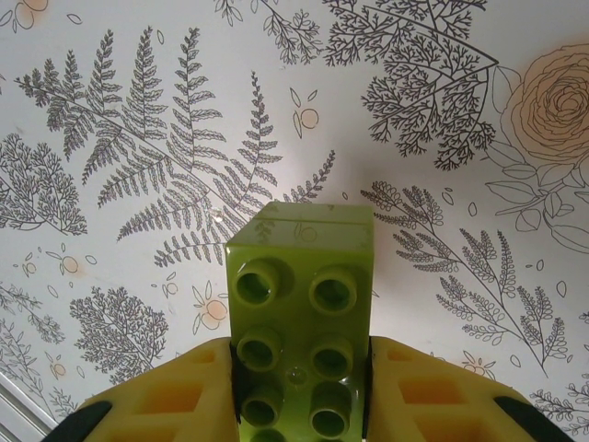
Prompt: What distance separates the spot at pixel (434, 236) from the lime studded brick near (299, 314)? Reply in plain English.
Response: The distance is about 85mm.

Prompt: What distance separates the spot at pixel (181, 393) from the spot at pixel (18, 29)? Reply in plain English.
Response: The distance is about 172mm.

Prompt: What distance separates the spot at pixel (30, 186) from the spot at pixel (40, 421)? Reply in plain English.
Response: The distance is about 157mm.

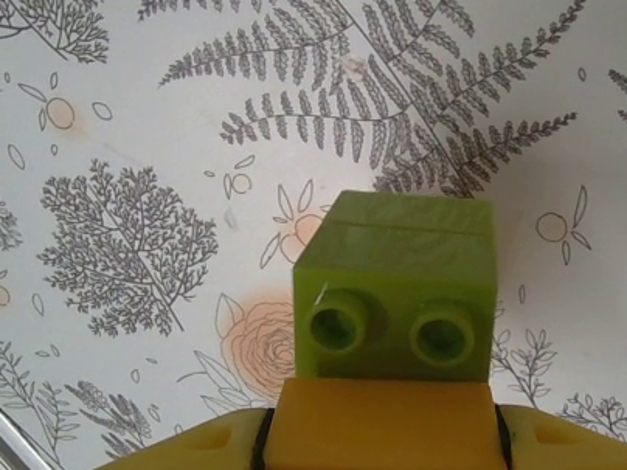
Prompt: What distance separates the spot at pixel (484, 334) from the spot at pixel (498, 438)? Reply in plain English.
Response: The distance is about 16mm.

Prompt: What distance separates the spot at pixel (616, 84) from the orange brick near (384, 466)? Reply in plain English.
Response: The distance is about 112mm.

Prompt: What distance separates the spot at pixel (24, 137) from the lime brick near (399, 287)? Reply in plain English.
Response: The distance is about 146mm.

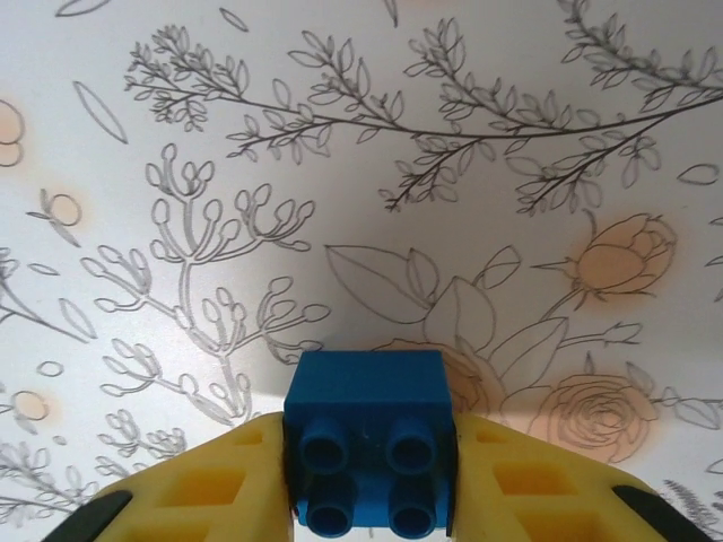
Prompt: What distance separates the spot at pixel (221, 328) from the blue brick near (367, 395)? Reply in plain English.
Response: The distance is about 38mm.

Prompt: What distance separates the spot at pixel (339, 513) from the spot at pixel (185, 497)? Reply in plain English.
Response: The distance is about 31mm.

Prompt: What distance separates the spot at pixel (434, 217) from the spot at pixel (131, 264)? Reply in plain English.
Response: The distance is about 67mm.

